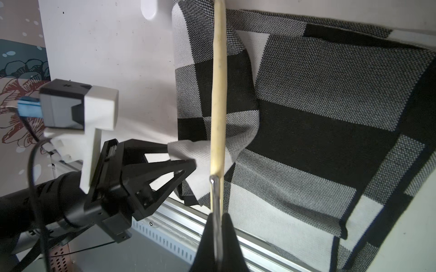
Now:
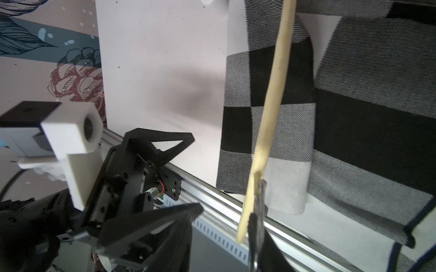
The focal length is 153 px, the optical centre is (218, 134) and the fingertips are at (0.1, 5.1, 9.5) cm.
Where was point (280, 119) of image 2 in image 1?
[230, 126]
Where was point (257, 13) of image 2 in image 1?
[198, 27]
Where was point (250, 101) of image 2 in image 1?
[201, 112]
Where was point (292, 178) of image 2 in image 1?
[244, 184]
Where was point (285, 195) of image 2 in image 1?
[242, 201]
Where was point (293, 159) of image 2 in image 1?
[243, 165]
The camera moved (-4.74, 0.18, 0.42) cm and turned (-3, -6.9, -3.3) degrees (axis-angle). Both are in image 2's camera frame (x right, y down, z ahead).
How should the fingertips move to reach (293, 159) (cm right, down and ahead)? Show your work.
Match in image 1: (243, 165)
Lens distortion: small
Corrected for the turn = (243, 165) rotated by (3, 6.9, 3.3) degrees = (260, 159)
Disparity in x = 260 - 293 = -33 px
Pixels from centre = 260 - 218 = 42 px
Depth = (focal length * move right - pixels from centre * move ahead) / disparity = (153 * (-4.74) - 42 * 0.42) / (-33) = (-725.22 - 17.64) / (-33) = -742.86 / (-33) = 22.5 cm
Right of the camera ~ 11.0 cm
Down from the camera ~ 3.4 cm
Offset = (right, down, depth) - fingertips = (11.0, 3.4, 22.5) - (0.1, 5.1, 9.5) = (10.9, -1.7, 13.0) cm
Between the fingers? no
